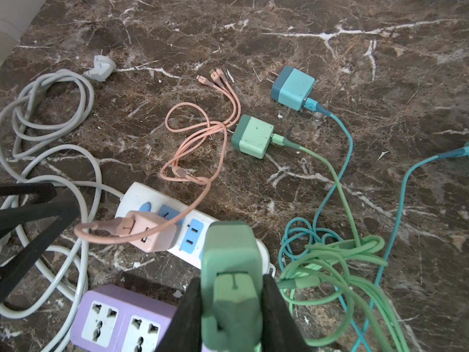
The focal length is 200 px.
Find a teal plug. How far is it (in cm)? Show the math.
Pixel: (293, 88)
Edge pixels: (276, 79), (308, 96)
Size in pixels = √((308 − 276)² + (96 − 79)²) = 36 px
Physical size ≈ 4.7 cm
Distance = focal length × physical size ÷ size in pixels = 200 × 4.7 ÷ 36 = 26.1 cm
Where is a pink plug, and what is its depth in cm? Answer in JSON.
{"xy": [153, 233], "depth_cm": 16.8}
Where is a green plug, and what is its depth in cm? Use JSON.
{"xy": [230, 259], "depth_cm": 7.9}
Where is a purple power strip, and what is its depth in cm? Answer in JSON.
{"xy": [122, 317], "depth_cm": 20.6}
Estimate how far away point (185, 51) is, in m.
0.341
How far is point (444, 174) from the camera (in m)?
0.230
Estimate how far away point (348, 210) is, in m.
0.225
